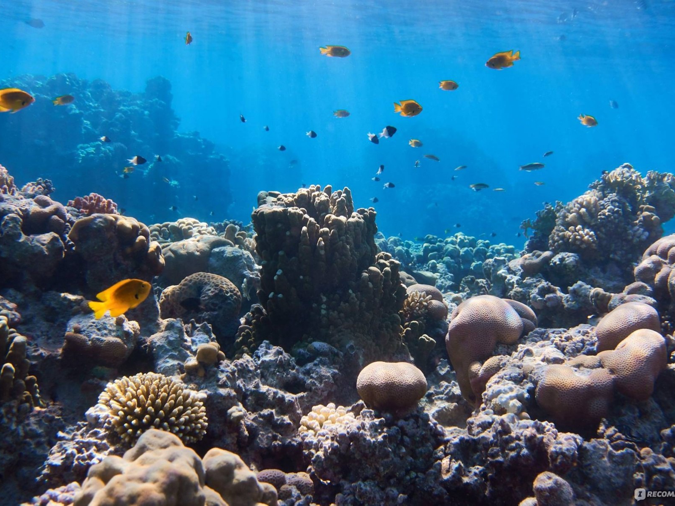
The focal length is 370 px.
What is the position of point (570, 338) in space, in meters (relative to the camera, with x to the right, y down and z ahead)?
(3.13, 1.15, 4.90)

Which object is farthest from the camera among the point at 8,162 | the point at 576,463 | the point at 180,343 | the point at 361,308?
the point at 8,162

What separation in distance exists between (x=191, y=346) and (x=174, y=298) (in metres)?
2.00

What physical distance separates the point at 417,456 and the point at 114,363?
333cm

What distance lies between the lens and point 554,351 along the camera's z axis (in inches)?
174

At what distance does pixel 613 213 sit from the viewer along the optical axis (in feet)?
26.6

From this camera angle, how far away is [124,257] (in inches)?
194

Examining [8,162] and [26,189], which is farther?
[8,162]

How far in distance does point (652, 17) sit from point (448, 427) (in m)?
35.6

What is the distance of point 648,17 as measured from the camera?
26.2 meters

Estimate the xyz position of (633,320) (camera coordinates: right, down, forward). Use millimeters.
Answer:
(3400, 775, 4207)

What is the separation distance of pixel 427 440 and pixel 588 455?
134 cm

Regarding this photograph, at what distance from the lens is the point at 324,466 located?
11.0 feet

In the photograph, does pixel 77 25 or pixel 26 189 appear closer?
pixel 26 189

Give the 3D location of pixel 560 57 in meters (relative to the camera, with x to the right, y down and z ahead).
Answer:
(25.69, -22.52, 42.13)

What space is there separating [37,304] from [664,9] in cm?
3669

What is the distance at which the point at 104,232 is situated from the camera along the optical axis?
4715 mm

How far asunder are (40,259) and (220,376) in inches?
111

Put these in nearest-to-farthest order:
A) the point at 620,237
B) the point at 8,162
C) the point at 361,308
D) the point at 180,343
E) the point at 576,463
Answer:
1. the point at 576,463
2. the point at 180,343
3. the point at 361,308
4. the point at 620,237
5. the point at 8,162

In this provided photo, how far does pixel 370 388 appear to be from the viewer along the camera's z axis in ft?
12.1

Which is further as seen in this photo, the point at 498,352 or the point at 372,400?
the point at 498,352

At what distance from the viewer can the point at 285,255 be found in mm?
5632

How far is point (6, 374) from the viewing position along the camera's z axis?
118 inches
